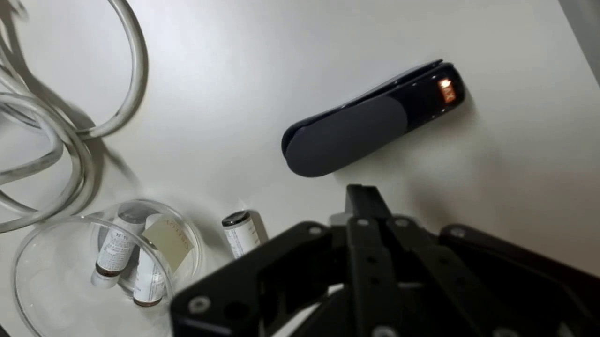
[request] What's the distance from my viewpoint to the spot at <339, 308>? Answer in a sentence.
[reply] In this image, the depth of the spot at <339, 308> is roughly 9 centimeters.
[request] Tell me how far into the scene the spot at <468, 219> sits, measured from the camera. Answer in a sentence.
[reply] Judging by eye, the spot at <468, 219> is 29 centimeters from the camera.
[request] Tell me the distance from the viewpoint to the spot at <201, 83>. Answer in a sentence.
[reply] The depth of the spot at <201, 83> is 28 centimeters.
